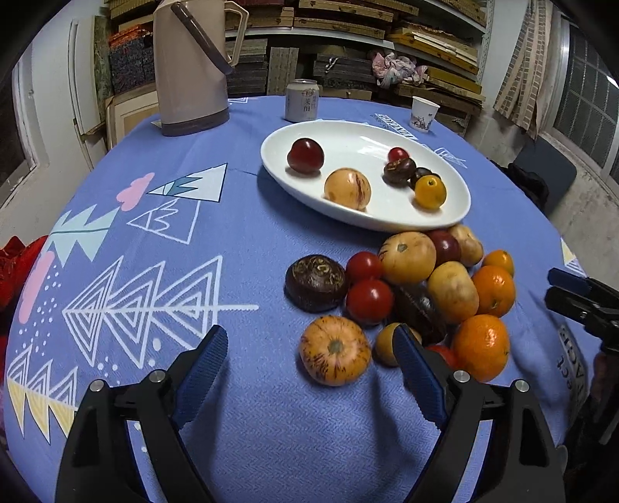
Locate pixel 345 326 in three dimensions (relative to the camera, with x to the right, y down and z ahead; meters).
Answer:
(0.019, 0.034, 0.124)

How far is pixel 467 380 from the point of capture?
64 mm

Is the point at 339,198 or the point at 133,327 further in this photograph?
the point at 339,198

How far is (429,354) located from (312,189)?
0.677 ft

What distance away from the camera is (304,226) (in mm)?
217

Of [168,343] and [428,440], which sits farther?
[168,343]

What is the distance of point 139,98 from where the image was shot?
0.841m

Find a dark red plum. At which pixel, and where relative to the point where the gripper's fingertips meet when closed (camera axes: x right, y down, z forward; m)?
(305, 155), offset (-0.005, -0.151, 0.107)

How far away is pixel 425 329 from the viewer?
0.419ft

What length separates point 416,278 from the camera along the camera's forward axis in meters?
0.159

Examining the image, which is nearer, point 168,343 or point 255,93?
point 168,343

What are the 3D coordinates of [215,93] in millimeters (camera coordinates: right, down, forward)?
(-189, -336, 355)

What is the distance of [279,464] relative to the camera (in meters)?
0.095

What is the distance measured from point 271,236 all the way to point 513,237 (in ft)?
1.078

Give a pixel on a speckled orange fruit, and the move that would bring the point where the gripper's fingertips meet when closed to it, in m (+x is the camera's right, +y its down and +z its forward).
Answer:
(334, 349), offset (0.013, 0.011, -0.012)

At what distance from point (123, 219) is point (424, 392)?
1.011ft

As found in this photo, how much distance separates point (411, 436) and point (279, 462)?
0.259 ft

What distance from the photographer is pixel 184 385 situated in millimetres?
68

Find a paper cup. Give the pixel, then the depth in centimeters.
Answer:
(424, 113), 45.0 centimeters

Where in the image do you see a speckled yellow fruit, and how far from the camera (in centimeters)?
(347, 189), 20.0 centimeters

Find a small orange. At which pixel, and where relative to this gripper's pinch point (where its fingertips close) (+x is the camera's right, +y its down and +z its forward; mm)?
(430,192), offset (128, -110, 92)

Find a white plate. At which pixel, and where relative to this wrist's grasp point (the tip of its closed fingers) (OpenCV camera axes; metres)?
(359,143), offset (0.078, -0.225, 0.207)

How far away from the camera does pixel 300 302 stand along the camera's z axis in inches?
6.09
